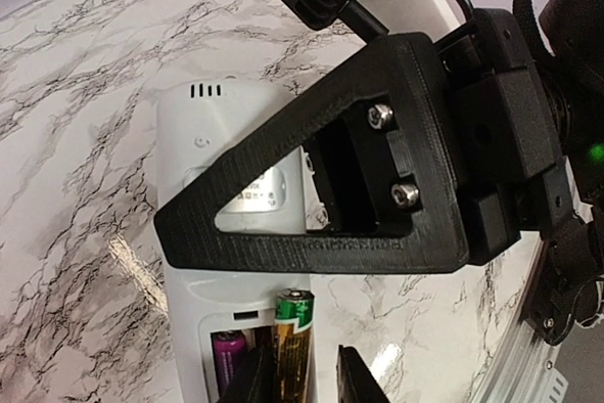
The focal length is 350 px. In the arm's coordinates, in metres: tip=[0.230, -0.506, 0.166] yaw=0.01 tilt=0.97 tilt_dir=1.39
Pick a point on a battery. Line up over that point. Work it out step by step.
Battery: at (294, 309)
Going straight down, the gripper lands at: (303, 362)
Error right in the picture ≈ -0.006 m
Error up in the picture ≈ 0.013 m
Picture right, in the arm's axes = (cos(yaw), sin(yaw)) = (cos(0.01), sin(0.01)) = (1.000, 0.010)
Picture up, in the arm's axes = (-sin(yaw), cos(yaw)) = (-0.010, 1.000)
Move = error right × picture right + error up × picture up = -0.006 × (1.000, 0.010) + 0.013 × (-0.010, 1.000) = (-0.006, 0.013) m
New position = tip + move = (0.230, -0.506) + (-0.006, 0.013) = (0.224, -0.493) m
Distance to move = √((-0.006)² + 0.013²) = 0.014 m
Lined up already (within 0.02 m)? 0.014 < 0.02, so yes
